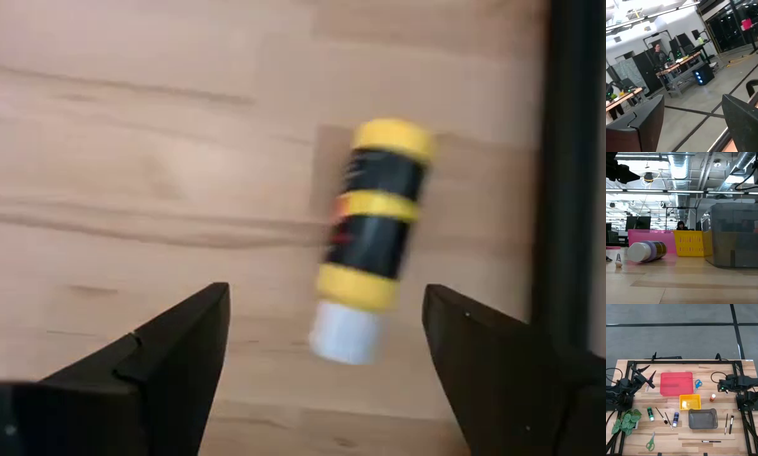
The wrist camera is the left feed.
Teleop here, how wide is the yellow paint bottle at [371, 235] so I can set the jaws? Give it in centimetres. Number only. 3.1
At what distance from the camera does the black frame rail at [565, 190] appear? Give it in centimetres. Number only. 18.6
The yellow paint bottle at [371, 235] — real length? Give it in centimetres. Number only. 10.0
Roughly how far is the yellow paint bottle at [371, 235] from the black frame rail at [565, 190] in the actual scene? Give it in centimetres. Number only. 9.9
